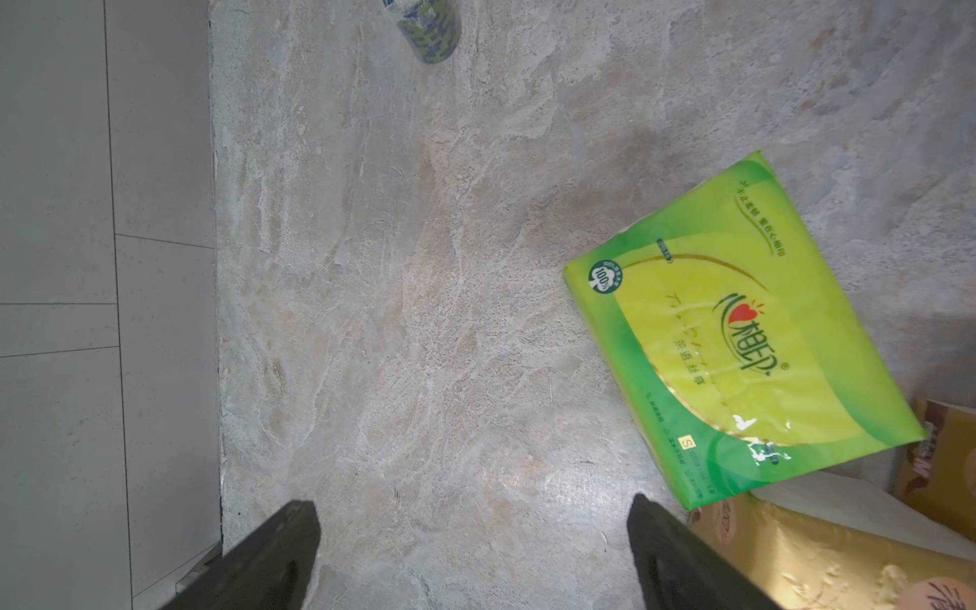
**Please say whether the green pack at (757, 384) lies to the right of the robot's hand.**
Yes

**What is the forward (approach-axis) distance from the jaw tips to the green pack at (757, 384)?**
58 mm in the pointing direction.

